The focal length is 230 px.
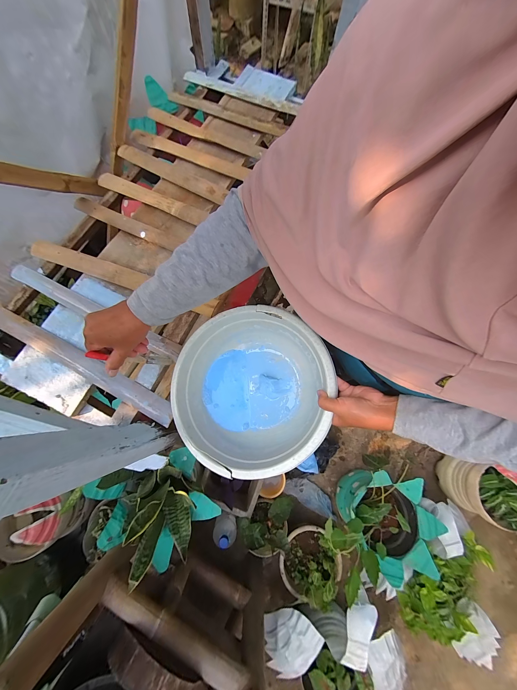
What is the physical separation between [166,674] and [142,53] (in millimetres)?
1804

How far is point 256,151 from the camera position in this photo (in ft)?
1.992

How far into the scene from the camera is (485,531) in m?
1.101

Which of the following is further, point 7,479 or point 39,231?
point 39,231

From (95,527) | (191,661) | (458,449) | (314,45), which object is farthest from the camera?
(95,527)

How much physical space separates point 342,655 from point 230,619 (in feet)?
1.251

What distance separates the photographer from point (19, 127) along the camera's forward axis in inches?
29.81

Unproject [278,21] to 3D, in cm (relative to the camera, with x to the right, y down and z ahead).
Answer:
(14.9, -234.6, 165.6)

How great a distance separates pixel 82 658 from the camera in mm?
619

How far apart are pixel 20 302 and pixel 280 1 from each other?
2509 millimetres

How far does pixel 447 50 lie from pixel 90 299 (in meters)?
0.636

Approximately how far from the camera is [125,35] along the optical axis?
20.01 inches

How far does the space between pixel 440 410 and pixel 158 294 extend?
0.401 meters

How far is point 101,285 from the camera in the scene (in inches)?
21.25

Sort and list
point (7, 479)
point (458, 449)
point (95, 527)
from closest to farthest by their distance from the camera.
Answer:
1. point (7, 479)
2. point (458, 449)
3. point (95, 527)

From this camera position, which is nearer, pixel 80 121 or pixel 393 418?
pixel 393 418

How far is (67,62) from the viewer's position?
752 millimetres

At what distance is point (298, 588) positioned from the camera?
87.2cm

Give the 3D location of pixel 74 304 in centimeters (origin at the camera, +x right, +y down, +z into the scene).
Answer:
(-41.4, -9.1, 51.2)

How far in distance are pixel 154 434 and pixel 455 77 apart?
1.696 feet

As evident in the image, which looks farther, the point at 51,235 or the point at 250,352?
the point at 51,235

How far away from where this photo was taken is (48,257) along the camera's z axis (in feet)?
1.764

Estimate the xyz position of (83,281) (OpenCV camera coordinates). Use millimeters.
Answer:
(-416, -151, 544)
